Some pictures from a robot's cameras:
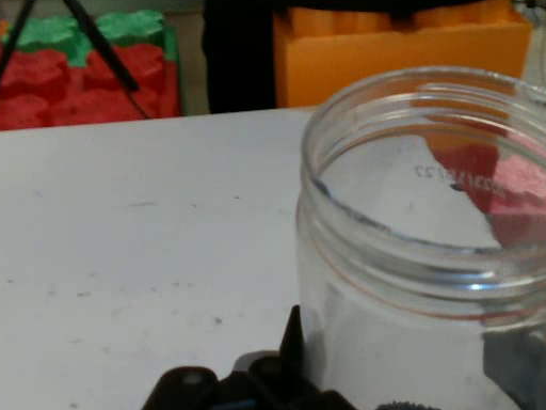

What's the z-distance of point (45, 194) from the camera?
62.7 cm

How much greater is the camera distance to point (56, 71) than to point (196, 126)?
26.2 cm

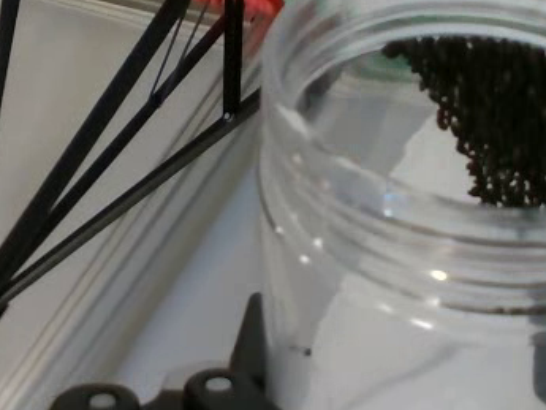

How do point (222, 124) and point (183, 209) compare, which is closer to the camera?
point (222, 124)

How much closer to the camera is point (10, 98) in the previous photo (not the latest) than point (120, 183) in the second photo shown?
39.0 cm

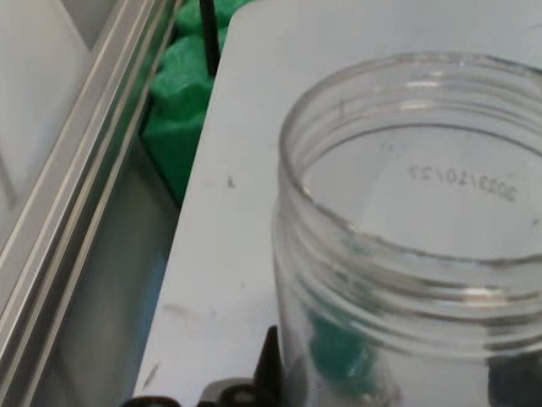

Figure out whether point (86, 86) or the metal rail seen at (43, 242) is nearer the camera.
the metal rail seen at (43, 242)

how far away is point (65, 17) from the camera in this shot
85.8 cm

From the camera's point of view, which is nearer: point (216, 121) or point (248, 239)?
point (248, 239)

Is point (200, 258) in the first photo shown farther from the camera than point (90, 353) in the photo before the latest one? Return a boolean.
false

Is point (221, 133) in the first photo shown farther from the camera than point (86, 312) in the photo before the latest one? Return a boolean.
false

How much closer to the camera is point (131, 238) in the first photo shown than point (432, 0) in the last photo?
13.2 cm

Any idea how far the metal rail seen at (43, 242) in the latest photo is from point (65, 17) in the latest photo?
34.2 cm

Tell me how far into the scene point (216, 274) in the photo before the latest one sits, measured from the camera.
110.8 cm

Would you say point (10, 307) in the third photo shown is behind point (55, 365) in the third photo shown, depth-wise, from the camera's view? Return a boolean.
false

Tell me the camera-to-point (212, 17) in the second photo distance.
125.4 cm

